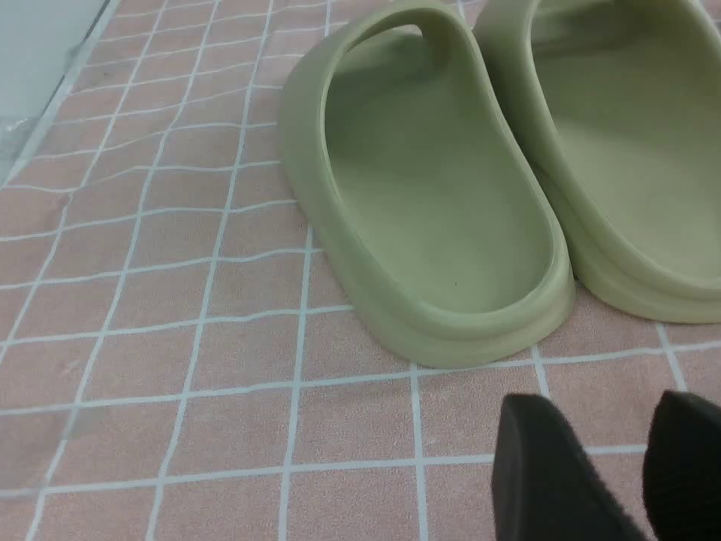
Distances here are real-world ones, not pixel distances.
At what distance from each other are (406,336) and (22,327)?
19.7 centimetres

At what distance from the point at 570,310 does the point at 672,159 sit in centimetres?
9.1

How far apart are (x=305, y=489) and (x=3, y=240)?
25.3cm

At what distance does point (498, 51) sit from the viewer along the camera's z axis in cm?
32.7

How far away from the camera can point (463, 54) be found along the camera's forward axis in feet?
1.05

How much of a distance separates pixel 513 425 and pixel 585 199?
183 millimetres

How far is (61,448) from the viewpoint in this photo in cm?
27.4

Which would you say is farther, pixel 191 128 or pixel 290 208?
pixel 191 128

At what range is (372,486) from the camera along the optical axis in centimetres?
24.0

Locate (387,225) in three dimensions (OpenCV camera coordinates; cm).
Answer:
(1.2, -2.1, 30.7)

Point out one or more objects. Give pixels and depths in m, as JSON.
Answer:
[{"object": "olive slides", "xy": [438, 188], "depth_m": 0.320}]

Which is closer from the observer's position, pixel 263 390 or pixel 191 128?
pixel 263 390

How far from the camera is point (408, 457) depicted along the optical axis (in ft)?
0.81

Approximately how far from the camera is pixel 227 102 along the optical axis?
451mm

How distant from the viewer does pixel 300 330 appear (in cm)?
29.8

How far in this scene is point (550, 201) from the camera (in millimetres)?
284

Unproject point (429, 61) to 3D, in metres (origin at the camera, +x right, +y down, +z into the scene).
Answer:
(0.034, -0.104, 0.340)

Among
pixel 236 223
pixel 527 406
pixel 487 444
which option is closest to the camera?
pixel 527 406
